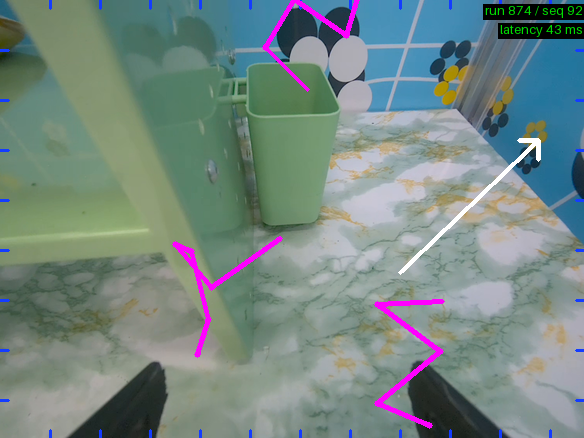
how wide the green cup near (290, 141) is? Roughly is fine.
Around 56 millimeters, I'd say.
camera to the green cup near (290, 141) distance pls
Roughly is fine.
It's 172 millimeters away.
